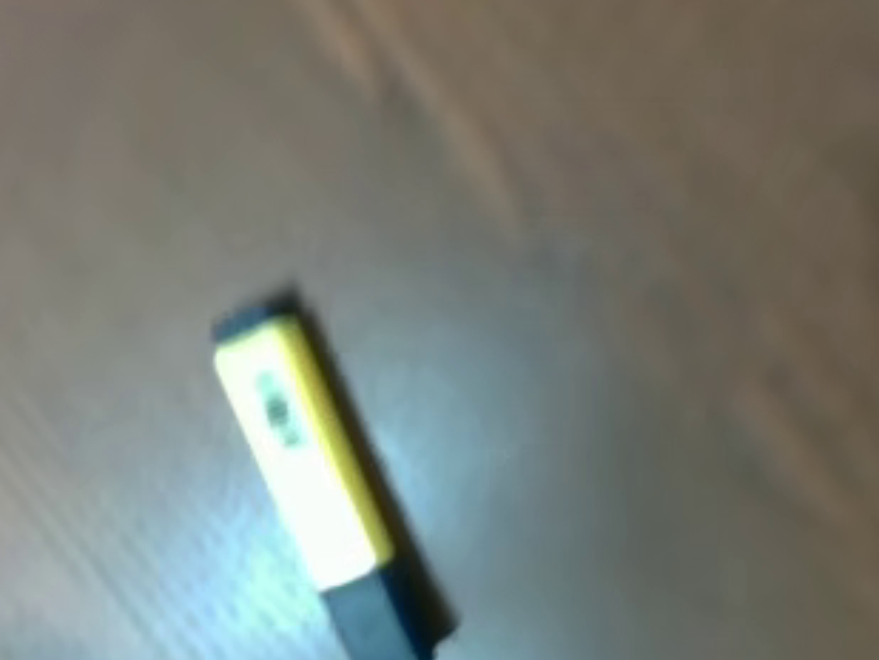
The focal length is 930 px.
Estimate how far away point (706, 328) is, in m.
0.252
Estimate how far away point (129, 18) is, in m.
0.264
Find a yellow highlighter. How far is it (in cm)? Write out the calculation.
Location: (274, 368)
Edge pixels: (281, 511), (374, 469)
Apparent size = √((374 - 281)² + (511 - 469)²) = 102 px
True size ≈ 3.0 cm
Depth = focal length × true size / apparent size = 930 × 3.0 / 102 = 27.4 cm
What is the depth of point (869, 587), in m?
0.256
